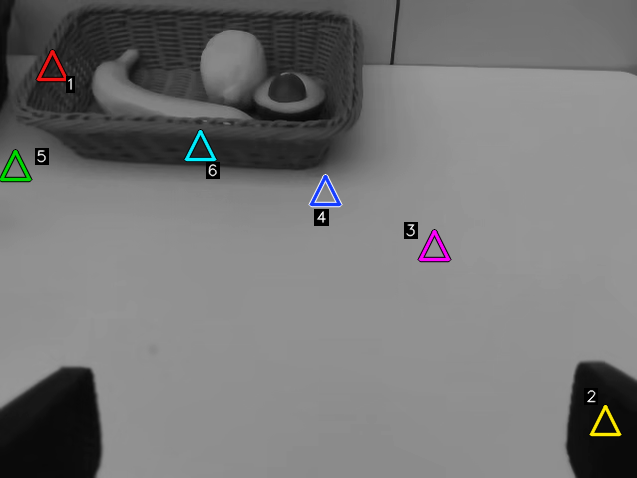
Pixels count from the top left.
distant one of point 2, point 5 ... point 5
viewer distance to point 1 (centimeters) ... 54.7
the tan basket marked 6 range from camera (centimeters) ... 51.7
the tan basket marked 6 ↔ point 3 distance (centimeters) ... 21.6
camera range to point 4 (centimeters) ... 53.5
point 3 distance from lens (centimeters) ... 49.2
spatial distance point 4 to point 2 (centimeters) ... 43.8
